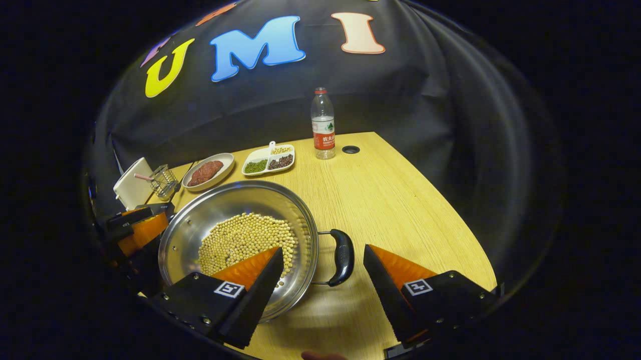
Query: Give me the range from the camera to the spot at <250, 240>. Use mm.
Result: approximately 236 millimeters
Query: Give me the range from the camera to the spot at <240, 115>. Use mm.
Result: approximately 478 millimeters
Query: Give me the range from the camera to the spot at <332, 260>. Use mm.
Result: approximately 206 millimeters
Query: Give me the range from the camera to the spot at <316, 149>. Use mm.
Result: approximately 443 millimeters
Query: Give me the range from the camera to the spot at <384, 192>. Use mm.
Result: approximately 313 millimeters
